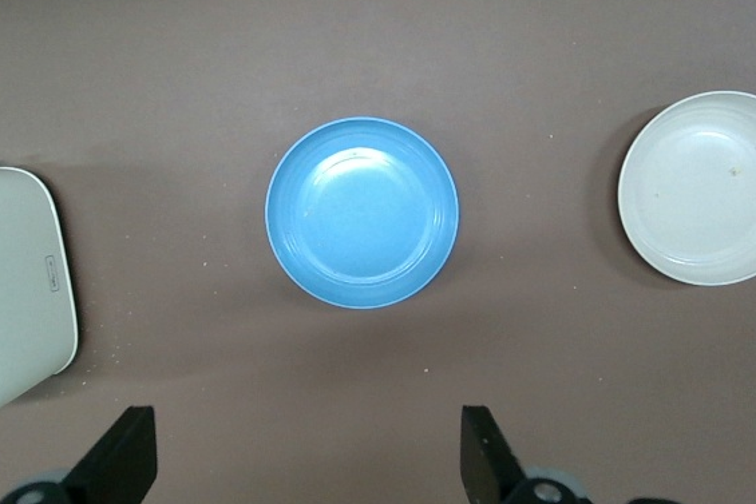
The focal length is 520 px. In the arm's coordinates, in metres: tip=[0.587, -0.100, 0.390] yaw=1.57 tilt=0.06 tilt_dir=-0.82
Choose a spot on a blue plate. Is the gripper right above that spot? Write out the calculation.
Blue plate: pixel (360, 209)
Going straight down, the gripper lands at: (349, 232)
Gap right in the picture ~ 0.013 m
Gap up in the picture ~ 0.024 m
Picture right, in the arm's axes = (cos(yaw), sin(yaw)) = (cos(1.57), sin(1.57)) = (0.001, 1.000)
Picture up, in the arm's axes = (-sin(yaw), cos(yaw)) = (-1.000, 0.001)
Move = gap right * picture right + gap up * picture up = 0.013 * (0.001, 1.000) + 0.024 * (-1.000, 0.001) = (-0.024, 0.013) m
Goal = tip + move = (0.587, -0.100) + (-0.024, 0.013) = (0.563, -0.087) m
Length of the move = sqrt((-0.024)**2 + 0.013**2) = 0.027 m
Lined up (within 0.02 m)? 0.027 >= 0.02, so no
